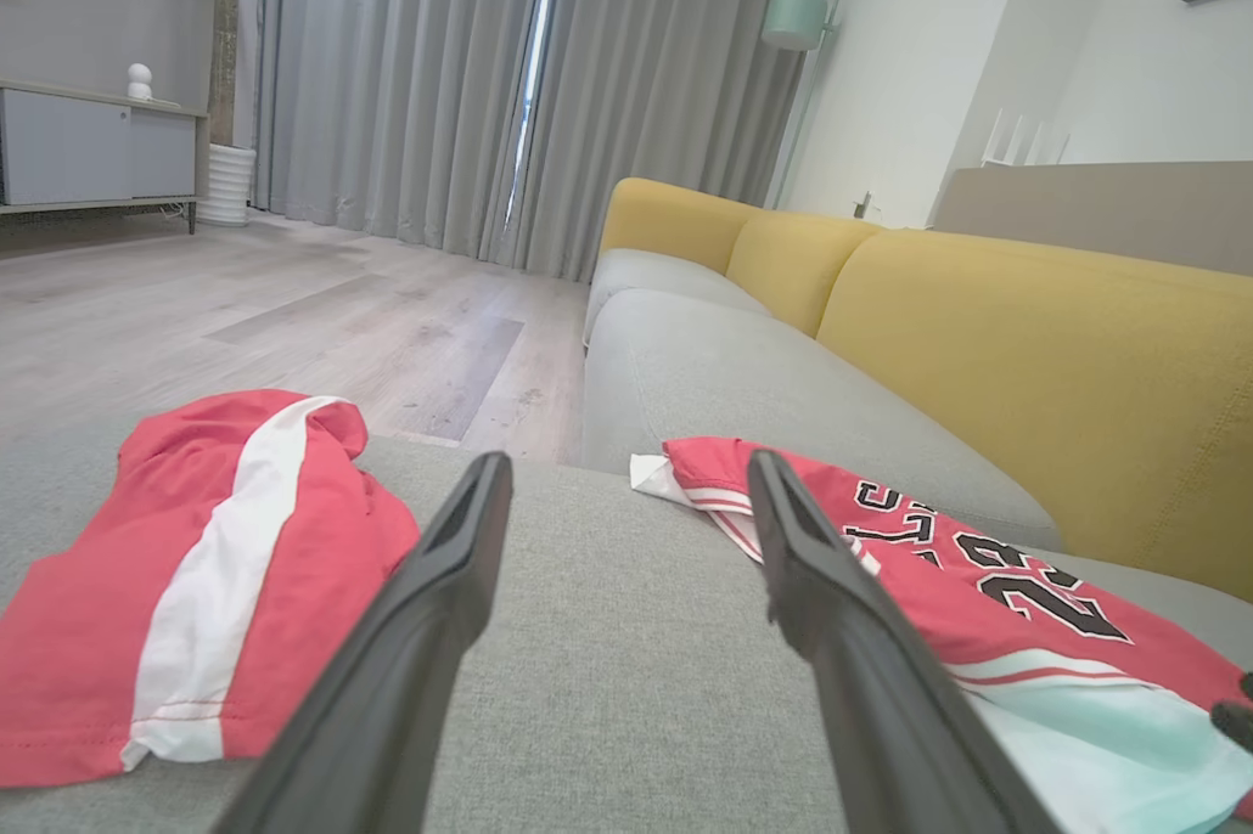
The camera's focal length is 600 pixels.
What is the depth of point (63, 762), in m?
0.171
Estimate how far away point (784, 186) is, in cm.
325.5
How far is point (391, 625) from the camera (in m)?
0.068
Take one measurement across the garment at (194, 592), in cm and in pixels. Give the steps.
True size ≈ 20.8 cm
Edges: (57, 785), (335, 398)
Apparent size = √((335 − 57)² + (785 − 398)²) = 477 px
